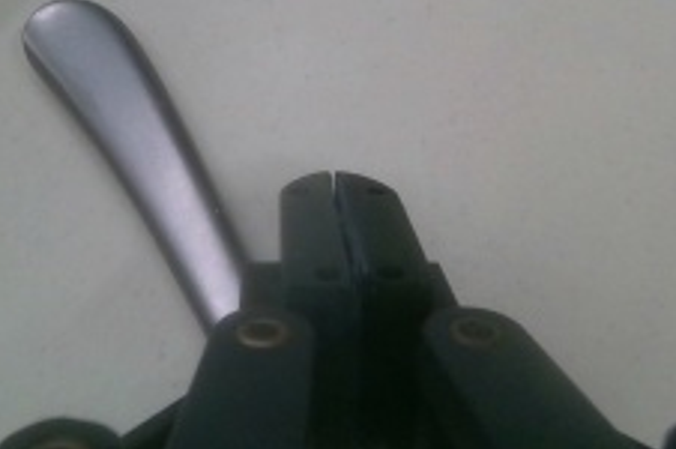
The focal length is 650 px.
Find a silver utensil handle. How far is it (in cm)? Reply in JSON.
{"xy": [85, 55], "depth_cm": 12.0}
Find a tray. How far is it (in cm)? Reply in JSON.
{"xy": [560, 31], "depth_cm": 13.4}
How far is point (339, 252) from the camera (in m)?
0.081
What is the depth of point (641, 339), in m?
0.114
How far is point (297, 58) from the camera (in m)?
0.127
